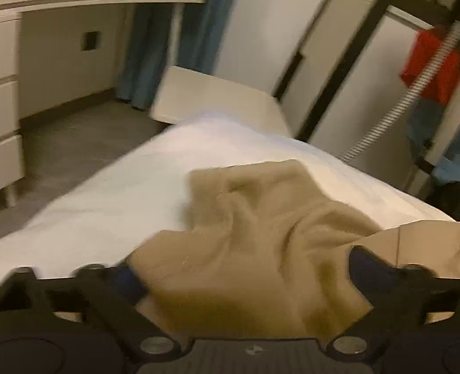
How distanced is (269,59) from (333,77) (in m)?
0.93

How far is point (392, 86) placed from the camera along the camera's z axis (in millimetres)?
1346

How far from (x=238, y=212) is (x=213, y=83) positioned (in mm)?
1038

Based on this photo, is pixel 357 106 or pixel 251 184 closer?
pixel 251 184

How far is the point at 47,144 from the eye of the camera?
1366mm

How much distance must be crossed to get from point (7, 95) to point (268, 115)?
2.712 ft

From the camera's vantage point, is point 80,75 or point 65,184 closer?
point 65,184

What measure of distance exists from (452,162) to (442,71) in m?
0.45

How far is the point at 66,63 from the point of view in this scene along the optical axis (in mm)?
1424

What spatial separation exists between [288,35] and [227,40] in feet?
1.20

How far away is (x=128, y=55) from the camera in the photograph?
174.6 cm

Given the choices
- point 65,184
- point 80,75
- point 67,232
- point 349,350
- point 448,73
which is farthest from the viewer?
point 80,75

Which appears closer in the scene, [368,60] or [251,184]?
[251,184]

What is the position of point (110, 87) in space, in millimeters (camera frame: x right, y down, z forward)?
(-733, -585, 1826)

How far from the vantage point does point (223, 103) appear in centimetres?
102.1

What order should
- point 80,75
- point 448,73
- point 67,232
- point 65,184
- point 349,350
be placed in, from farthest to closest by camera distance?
1. point 80,75
2. point 65,184
3. point 448,73
4. point 67,232
5. point 349,350

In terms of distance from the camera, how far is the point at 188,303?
125 millimetres

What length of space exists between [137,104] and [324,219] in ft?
5.96

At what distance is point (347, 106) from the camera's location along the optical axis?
1492 mm

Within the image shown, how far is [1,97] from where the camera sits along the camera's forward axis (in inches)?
29.60

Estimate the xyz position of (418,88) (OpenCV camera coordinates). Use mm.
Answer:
(495, -257, 739)

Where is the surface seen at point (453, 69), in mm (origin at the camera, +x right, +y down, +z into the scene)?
(638, -333, 744)

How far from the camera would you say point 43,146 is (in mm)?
1348
